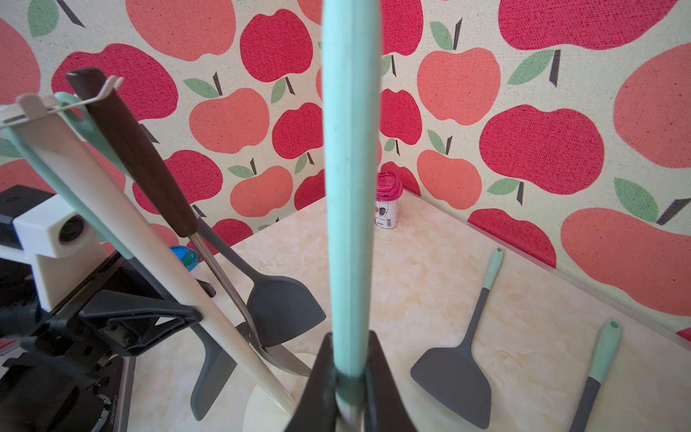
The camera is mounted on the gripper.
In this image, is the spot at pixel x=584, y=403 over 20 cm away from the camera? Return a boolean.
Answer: true
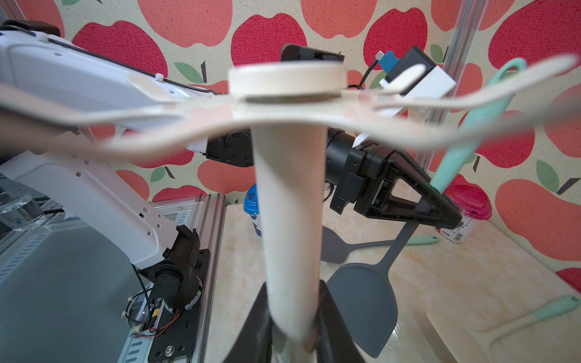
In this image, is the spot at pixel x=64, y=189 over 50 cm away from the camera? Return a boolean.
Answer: false
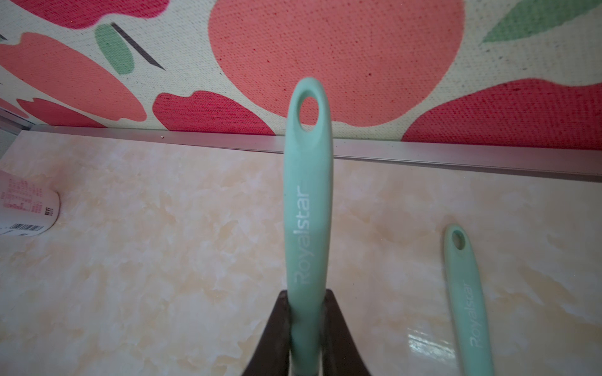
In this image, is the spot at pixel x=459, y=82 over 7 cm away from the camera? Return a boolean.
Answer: true
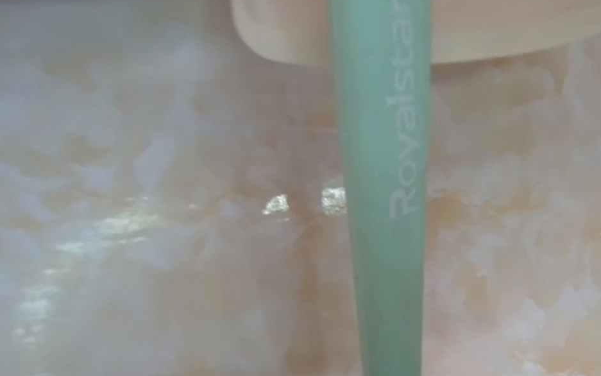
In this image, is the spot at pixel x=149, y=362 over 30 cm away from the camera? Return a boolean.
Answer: false
